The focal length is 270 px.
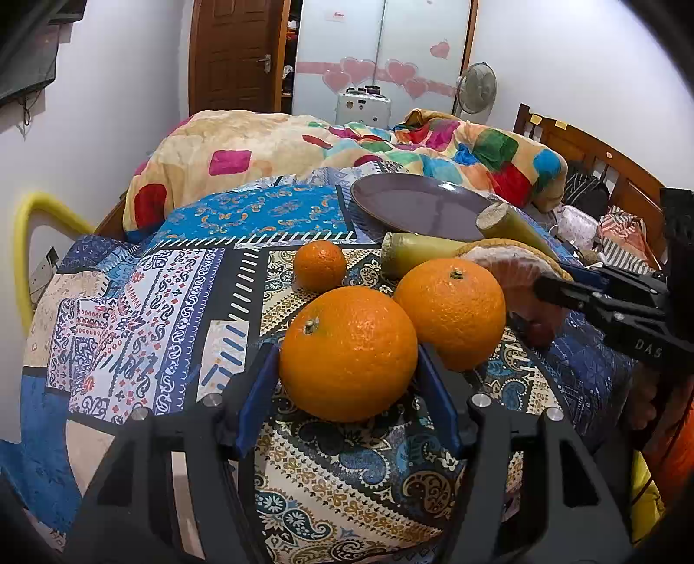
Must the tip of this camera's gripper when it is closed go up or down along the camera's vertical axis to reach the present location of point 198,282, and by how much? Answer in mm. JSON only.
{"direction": "up", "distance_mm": 33}

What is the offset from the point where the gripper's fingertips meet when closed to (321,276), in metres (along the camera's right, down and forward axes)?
(-0.017, -0.037, 0.044)

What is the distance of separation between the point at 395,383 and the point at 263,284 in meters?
0.13

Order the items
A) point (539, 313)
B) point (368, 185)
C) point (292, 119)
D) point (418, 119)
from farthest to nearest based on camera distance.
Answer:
point (418, 119) → point (292, 119) → point (368, 185) → point (539, 313)

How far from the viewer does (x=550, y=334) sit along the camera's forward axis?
0.494ft

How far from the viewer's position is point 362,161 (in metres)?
0.49

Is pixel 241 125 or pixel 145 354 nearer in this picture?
pixel 145 354

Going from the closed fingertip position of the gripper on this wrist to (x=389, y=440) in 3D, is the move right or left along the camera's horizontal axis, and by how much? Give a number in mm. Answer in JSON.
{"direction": "right", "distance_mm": 20}

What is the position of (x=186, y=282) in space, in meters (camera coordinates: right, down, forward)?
(-0.124, 0.002, 0.179)

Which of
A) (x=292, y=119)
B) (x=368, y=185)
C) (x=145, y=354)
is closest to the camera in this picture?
(x=145, y=354)

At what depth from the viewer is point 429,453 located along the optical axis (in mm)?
100

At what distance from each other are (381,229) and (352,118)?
1633 mm

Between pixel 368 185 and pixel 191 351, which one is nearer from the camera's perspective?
pixel 191 351

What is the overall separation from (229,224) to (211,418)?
0.23 metres

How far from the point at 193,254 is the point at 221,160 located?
390 millimetres

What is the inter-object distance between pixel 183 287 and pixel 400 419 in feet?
0.56

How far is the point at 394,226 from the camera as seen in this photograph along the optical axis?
227mm

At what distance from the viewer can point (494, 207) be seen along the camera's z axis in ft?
0.63

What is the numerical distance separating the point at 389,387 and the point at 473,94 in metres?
2.00

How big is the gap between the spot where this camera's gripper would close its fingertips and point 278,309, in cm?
6.2

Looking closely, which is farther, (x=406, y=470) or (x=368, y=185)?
(x=368, y=185)

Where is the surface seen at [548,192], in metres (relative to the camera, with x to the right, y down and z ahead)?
(0.636, -0.276, 0.635)

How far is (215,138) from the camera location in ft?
1.75

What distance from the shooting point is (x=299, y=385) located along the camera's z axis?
9.6cm

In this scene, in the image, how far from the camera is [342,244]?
237 mm

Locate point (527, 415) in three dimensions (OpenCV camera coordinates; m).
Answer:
(0.058, 0.044, 0.063)

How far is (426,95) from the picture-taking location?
1761 millimetres
